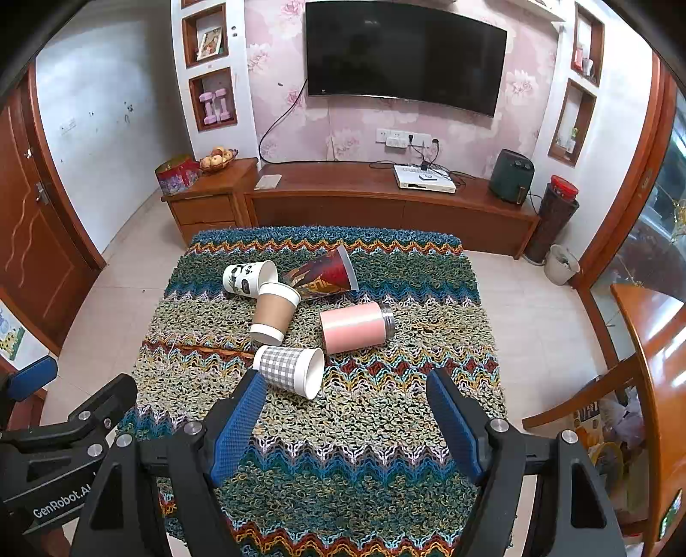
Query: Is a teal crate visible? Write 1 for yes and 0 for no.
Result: 0
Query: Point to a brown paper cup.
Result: (274, 312)
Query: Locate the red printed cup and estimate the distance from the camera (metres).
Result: (323, 274), 0.425 m
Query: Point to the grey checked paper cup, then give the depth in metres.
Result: (291, 371), 0.325 m
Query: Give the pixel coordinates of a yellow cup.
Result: Not in this picture.
